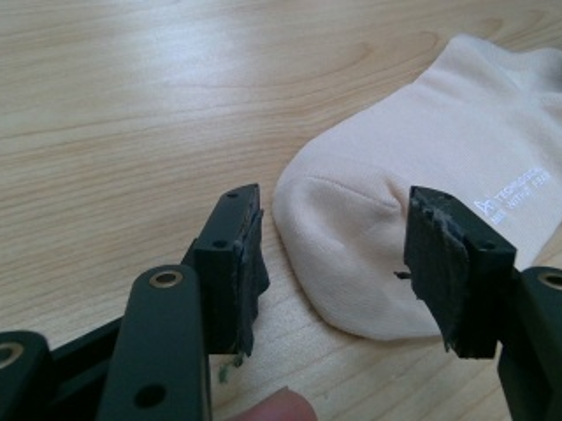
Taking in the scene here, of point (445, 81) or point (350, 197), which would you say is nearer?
point (350, 197)

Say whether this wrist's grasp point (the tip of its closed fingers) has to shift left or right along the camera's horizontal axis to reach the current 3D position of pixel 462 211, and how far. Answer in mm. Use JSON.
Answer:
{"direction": "right", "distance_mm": 25}

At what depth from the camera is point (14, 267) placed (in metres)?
0.11

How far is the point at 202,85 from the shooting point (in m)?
0.15

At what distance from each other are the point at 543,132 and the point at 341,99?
9.0cm

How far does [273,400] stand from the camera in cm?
9.5

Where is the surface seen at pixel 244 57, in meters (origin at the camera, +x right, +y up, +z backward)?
(-0.016, 0.067, -0.167)

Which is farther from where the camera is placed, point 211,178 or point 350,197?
point 211,178

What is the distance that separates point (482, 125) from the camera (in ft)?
0.52

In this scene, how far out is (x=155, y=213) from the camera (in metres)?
0.12

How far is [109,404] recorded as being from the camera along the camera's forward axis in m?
0.05

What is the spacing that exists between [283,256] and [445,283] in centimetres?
5.2

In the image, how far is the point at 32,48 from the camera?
15.6cm

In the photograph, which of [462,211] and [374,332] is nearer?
[462,211]

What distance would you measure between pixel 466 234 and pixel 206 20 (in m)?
0.16

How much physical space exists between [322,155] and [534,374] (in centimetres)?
8.3

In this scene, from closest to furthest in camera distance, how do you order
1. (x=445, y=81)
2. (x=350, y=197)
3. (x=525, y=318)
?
(x=525, y=318) < (x=350, y=197) < (x=445, y=81)

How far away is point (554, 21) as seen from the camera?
0.22 m

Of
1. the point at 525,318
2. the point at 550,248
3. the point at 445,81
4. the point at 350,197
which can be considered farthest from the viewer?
the point at 445,81

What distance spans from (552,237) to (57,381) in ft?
0.49

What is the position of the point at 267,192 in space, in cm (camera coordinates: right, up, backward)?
(-0.4, 0.6, -13.0)

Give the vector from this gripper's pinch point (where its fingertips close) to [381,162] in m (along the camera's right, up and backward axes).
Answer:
(0.019, 0.018, -0.014)

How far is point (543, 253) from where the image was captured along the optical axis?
127 millimetres

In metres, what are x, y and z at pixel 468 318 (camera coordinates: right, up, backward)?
(0.036, -0.021, -0.071)

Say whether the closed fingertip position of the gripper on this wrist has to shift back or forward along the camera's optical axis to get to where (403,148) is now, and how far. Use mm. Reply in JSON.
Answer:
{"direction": "forward", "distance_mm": 32}

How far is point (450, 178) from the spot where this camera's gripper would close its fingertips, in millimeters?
58

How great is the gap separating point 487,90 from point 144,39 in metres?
0.15
